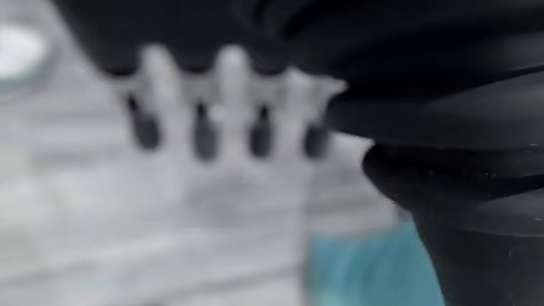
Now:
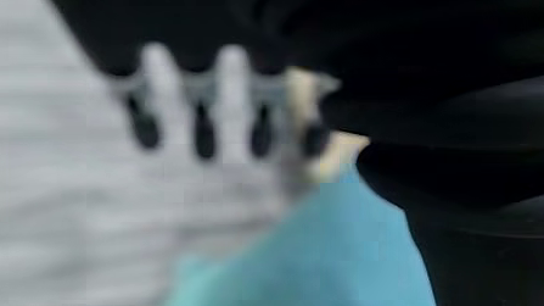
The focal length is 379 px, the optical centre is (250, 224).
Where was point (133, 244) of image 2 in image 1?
[272, 224]
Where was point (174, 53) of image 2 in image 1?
on the gripper
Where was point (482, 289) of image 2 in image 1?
on the gripper
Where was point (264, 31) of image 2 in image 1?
on the gripper
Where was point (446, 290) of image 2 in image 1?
on the gripper
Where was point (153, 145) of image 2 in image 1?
on the gripper
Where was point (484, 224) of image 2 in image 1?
on the gripper
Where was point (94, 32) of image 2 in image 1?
on the gripper
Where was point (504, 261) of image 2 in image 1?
on the gripper
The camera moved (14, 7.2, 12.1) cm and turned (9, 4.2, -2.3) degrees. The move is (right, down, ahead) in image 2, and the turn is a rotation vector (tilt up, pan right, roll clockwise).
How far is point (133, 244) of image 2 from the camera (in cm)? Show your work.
Same point in image 1: (272, 224)
Lens distortion: small
Corrected for the turn = (272, 224) rotated by (-9, -4.2, 2.3) degrees = (243, 284)
Parallax in x = 243 − 133 = 110 px
Pixels from centre = 243 − 250 = -7 px
Depth = (focal length × move right − pixels from centre × move ahead) ÷ parallax = (379 × 14 − (-7) × 12.1) ÷ 110 = (5306 − (-84.7)) ÷ 110 = 5390.7 ÷ 110 = 49.0 cm
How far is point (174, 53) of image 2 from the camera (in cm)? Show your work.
Same point in image 1: it moves with the camera, so can't triangulate
Depth ≈ 9.9 cm
